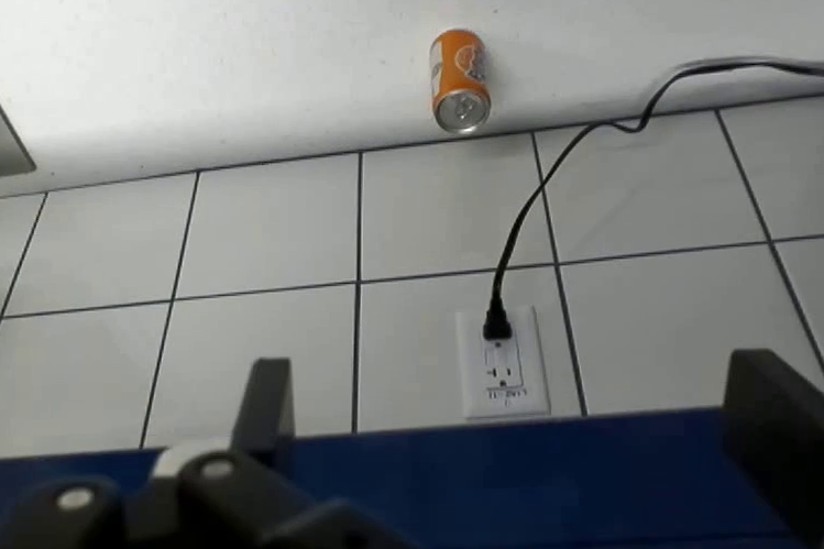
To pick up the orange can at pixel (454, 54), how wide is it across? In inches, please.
About 2.0 inches
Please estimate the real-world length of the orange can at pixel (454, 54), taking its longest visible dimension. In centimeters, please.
About 10.6 centimeters
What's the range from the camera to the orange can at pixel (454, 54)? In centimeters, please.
About 80.0 centimeters
